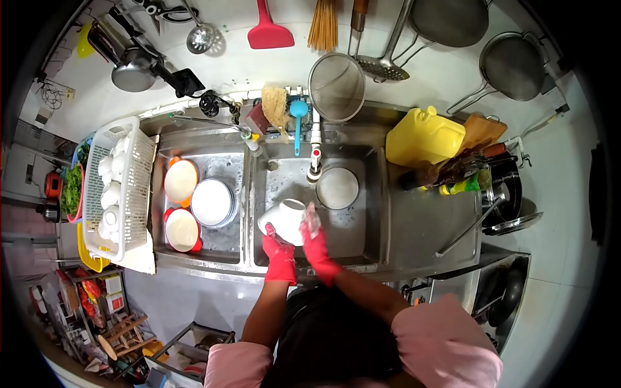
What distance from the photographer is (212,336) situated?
1.27m

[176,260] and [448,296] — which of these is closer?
[448,296]

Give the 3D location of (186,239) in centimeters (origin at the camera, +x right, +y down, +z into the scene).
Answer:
(-54.5, 20.8, 80.7)

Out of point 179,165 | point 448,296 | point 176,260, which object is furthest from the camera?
point 179,165

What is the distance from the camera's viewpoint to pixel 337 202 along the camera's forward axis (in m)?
0.90

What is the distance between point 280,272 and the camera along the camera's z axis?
0.48 meters

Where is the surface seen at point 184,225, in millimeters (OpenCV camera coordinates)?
(-572, 143, 835)

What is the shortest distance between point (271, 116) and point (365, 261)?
2.275 ft

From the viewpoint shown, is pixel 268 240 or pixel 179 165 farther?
pixel 179 165

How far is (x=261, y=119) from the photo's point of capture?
539mm

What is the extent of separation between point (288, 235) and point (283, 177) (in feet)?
1.27

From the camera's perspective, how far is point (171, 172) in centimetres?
81.1

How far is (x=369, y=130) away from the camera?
2.360 feet

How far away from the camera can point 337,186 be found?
0.91 m

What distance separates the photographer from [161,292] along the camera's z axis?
4.827 ft

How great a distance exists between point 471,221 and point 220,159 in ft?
4.00

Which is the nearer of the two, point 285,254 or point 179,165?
point 285,254

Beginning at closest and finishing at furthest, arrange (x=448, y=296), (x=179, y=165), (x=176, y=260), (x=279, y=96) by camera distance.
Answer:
(x=448, y=296) → (x=279, y=96) → (x=176, y=260) → (x=179, y=165)

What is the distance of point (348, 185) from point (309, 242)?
450mm

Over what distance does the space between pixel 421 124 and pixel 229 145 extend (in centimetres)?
69.7

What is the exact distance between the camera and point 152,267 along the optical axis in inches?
25.79

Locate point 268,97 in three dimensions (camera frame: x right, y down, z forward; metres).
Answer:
(-0.092, -0.272, 0.498)

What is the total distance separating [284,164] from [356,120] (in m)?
0.39
